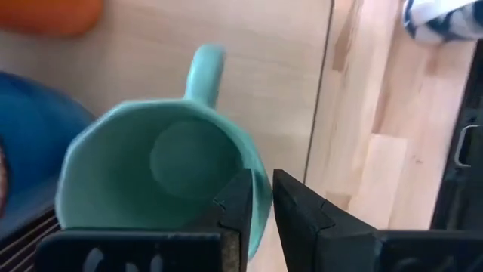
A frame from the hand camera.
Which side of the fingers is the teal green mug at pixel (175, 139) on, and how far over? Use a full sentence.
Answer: Lining my fingers up with the teal green mug at pixel (175, 139) takes a sideways move of 5.5 centimeters left.
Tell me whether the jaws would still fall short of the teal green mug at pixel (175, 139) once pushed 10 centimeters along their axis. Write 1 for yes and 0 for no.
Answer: 0
